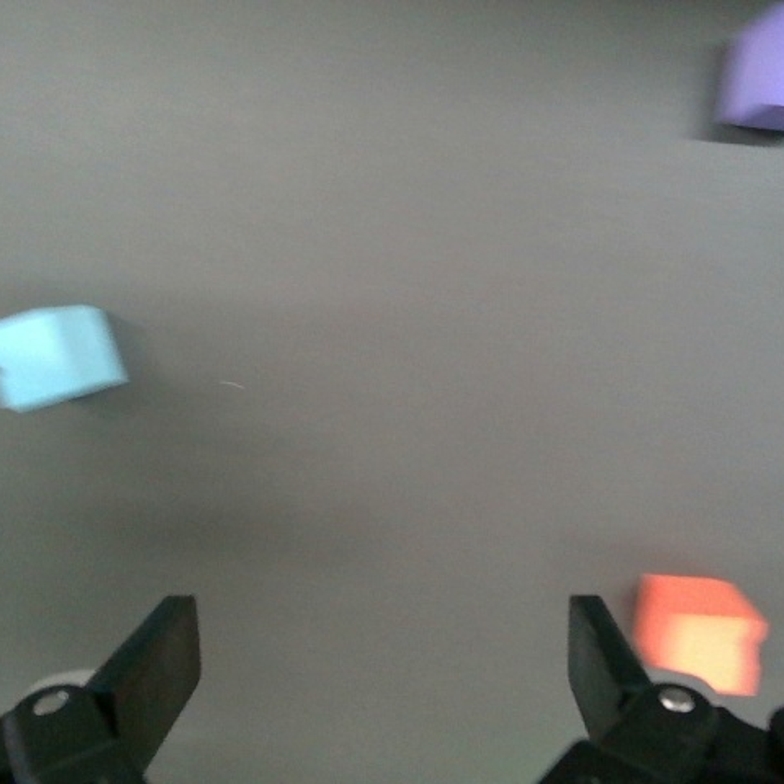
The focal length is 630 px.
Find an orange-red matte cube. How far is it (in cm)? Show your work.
Location: (701, 628)
Endpoints: (691, 677), (708, 579)
Apparent span = √((708 - 691)² + (677 - 579)²) = 99 px
Physical span ≈ 8.0 cm
Depth = focal length · physical span / apparent span = 630 · 8.0 / 99 = 50.9 cm
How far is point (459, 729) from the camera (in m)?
0.567
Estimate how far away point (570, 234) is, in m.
0.476
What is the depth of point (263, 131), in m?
0.472
